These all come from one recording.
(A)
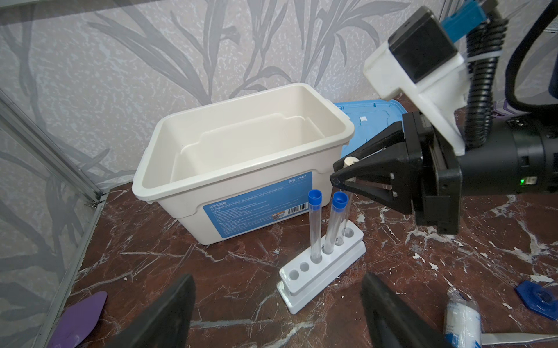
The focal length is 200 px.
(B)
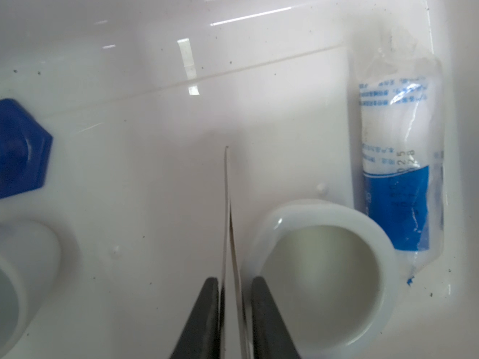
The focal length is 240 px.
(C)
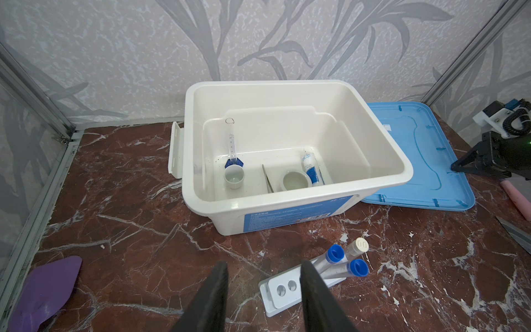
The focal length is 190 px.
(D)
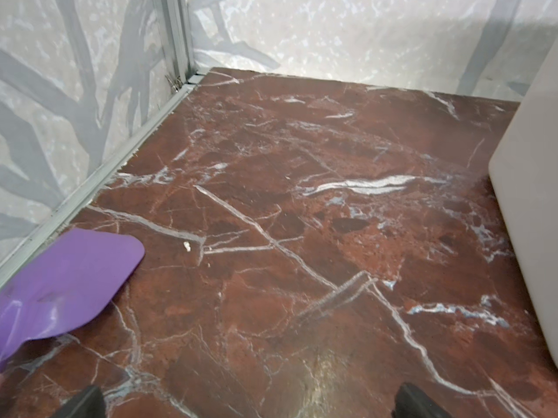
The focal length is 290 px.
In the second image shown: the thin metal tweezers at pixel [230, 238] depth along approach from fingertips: 3.6 centimeters
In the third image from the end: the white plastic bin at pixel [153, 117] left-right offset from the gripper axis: Left: 3.8 centimeters
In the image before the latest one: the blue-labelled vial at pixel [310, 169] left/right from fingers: Right: 11.1 centimeters
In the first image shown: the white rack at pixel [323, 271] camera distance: 28.0 centimeters
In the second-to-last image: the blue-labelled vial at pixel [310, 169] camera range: 43.2 centimeters
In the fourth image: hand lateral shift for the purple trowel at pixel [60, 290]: Left: 10.6 centimeters
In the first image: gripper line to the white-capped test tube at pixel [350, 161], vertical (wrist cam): Up: 0.5 centimeters
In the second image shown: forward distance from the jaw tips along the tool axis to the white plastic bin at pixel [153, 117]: 5.0 centimeters
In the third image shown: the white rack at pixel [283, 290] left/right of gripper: Right
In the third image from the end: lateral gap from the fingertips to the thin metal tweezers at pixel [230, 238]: Left: 0.2 centimeters
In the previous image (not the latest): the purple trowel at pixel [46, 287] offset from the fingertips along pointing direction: 11.4 centimeters
